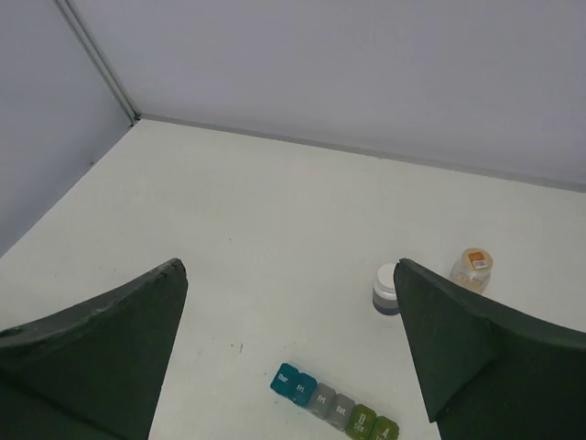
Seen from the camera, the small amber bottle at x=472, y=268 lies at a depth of 48 cm.
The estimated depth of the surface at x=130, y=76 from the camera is 96 cm.
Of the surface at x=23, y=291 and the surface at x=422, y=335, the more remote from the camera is the surface at x=23, y=291.
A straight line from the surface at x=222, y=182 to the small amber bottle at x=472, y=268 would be 54 cm long.
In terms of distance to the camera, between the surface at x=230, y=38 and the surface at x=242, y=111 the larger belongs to the surface at x=242, y=111.
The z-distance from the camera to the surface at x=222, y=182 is 80 cm.
